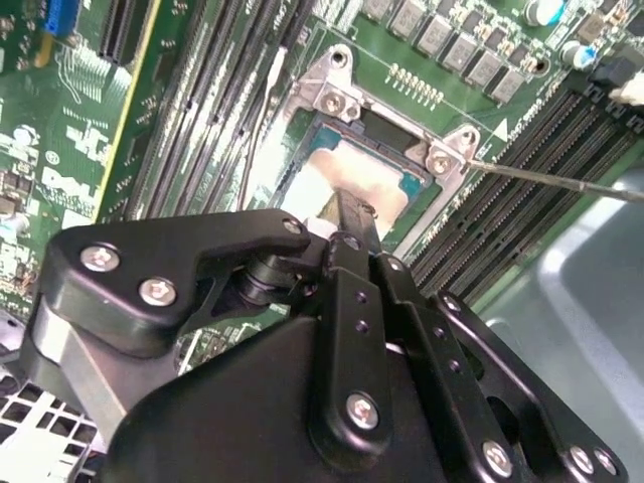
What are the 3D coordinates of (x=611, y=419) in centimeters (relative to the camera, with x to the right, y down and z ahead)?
(9.2, 5.7, 12.5)

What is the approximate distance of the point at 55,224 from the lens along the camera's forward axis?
17.7 cm

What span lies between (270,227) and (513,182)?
0.107 m

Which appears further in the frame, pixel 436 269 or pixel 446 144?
pixel 436 269

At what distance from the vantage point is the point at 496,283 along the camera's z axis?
185 millimetres

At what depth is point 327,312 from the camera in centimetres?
8.3

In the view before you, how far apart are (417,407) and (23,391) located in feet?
0.867

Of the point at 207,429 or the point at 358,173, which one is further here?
the point at 358,173

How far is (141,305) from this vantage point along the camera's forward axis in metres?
0.063

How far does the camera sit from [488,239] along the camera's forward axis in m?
0.172

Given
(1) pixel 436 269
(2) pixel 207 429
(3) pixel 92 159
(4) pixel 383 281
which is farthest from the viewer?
(1) pixel 436 269

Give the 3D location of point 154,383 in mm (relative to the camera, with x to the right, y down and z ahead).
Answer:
(-26, 23, 63)

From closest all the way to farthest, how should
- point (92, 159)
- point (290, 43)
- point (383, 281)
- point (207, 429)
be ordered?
point (207, 429)
point (383, 281)
point (290, 43)
point (92, 159)

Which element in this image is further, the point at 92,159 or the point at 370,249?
the point at 92,159

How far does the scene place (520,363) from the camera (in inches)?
4.10

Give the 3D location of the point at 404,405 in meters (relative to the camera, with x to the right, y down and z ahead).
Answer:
(0.016, 0.032, 0.077)

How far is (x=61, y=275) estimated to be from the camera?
6.2 centimetres

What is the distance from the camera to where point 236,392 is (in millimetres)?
62

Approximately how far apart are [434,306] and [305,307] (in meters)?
0.041

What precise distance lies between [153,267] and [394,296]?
0.204ft

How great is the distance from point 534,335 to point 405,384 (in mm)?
109

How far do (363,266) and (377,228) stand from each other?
0.182 feet

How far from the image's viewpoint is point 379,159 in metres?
0.151
